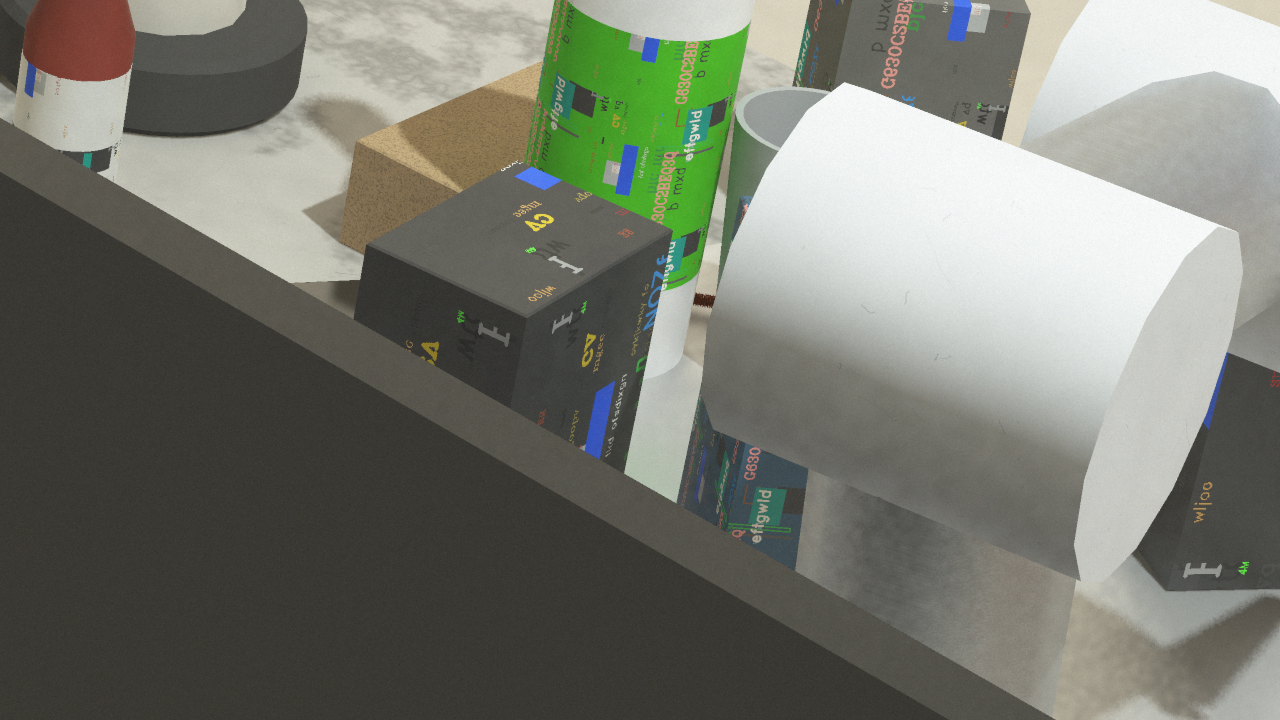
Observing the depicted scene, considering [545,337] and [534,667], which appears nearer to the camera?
[534,667]

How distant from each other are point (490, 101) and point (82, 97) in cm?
18.7

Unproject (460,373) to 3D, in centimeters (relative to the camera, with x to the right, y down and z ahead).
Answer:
(-6.1, 0.5, 179.6)

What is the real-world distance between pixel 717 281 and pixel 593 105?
166mm

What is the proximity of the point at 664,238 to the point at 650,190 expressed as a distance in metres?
0.20

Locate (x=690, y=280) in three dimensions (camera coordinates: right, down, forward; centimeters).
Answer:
(2.0, -3.1, 208.5)

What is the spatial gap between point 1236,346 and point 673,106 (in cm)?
45.8

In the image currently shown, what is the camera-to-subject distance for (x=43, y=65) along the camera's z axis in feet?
6.81

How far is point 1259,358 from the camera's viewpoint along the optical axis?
1612mm

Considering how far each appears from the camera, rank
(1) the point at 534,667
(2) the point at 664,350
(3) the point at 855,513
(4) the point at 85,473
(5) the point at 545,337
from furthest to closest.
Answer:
(2) the point at 664,350, (5) the point at 545,337, (3) the point at 855,513, (4) the point at 85,473, (1) the point at 534,667

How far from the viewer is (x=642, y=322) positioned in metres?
1.86

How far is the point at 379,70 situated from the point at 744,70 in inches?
6.77

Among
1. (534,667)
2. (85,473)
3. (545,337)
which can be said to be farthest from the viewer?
(545,337)

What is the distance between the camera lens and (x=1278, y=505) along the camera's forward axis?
2.01 m

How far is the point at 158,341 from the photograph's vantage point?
1252 millimetres

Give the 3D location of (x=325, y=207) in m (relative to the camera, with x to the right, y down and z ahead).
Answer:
(-0.129, -0.062, 2.176)

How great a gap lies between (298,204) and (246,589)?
36.47 inches

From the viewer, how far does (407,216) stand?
212.4cm

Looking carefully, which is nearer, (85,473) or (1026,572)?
(85,473)

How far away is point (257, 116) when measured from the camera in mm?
2222

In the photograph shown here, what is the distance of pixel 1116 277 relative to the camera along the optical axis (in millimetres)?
1342

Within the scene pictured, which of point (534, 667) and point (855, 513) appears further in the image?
point (855, 513)

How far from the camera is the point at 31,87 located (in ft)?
6.83
